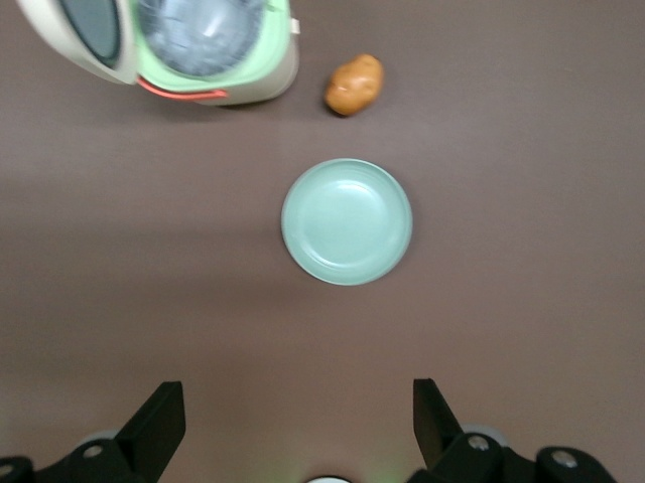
- Estimate the distance between the camera and the point at 517,457. (Unit: inches)
= 3.9
- i need the depth for the rice cooker at pixel 217,55
(Unit: inches)
= 17.0
- What is the depth value of the plate at pixel 347,221? (Unit: inches)
= 24.8
- How far off is the point at 80,274 from whoever took this picture? (Unit: inches)
= 26.3
- How far does the camera sit from the point at 439,221? (Unit: inches)
= 24.8
- camera to the point at 154,126 distance pls
(Unit: inches)
= 24.4
